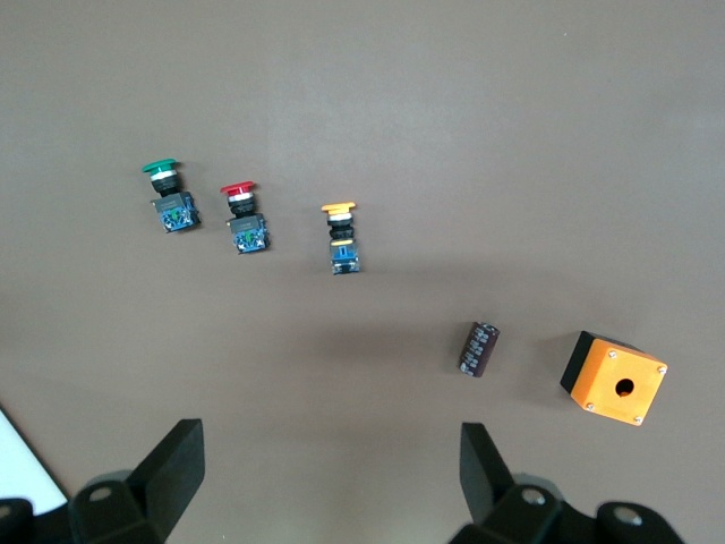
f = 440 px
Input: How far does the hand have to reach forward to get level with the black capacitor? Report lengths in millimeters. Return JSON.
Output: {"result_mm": 348}
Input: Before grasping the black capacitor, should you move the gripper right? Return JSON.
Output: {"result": true}
